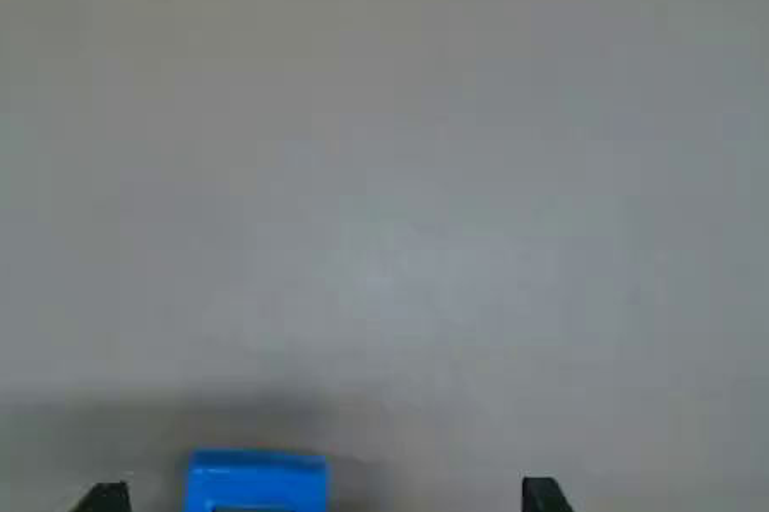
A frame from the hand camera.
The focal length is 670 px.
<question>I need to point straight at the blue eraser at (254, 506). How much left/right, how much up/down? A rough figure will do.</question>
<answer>Left 1in, down 2in.</answer>
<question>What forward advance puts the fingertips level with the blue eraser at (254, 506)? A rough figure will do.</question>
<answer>3in.</answer>
